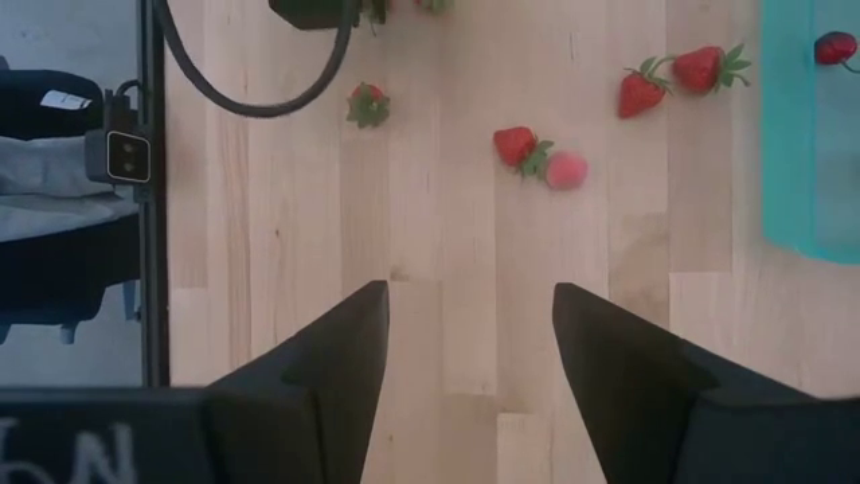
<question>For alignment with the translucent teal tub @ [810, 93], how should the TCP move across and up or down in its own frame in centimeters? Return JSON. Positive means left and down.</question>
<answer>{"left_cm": -28.2, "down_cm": -4.6}</answer>
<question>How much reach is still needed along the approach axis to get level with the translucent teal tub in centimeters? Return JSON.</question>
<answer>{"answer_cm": 25.5}</answer>
